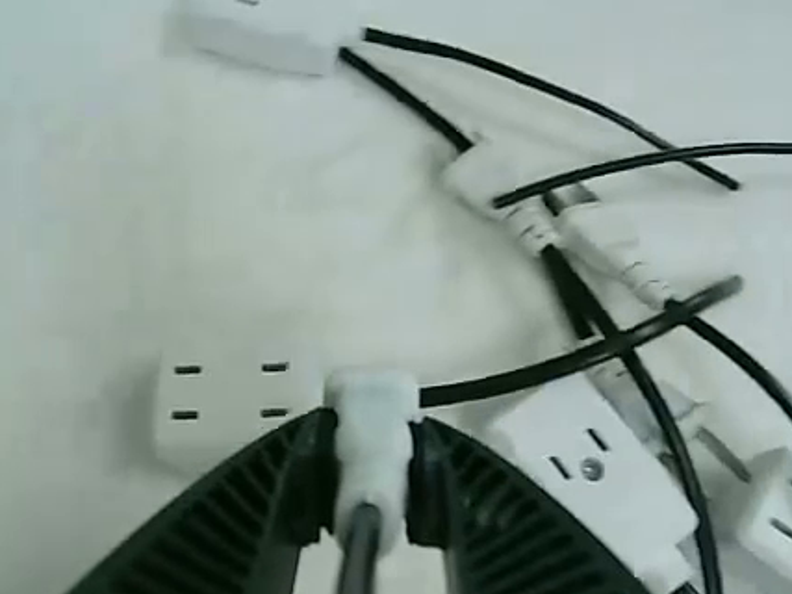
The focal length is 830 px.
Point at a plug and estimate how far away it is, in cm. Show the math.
Pixel: (564, 435)
Opposite edges: (525, 400), (680, 554)
Size in pixels = √((680 − 525)² + (554 − 400)²) = 218 px
Real size ≈ 5.0 cm
Depth = focal length × real size / size in pixels = 830 × 5.0 / 218 = 19.0 cm
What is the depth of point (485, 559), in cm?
9.8
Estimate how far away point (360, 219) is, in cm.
24.5
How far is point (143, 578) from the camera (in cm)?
9.3
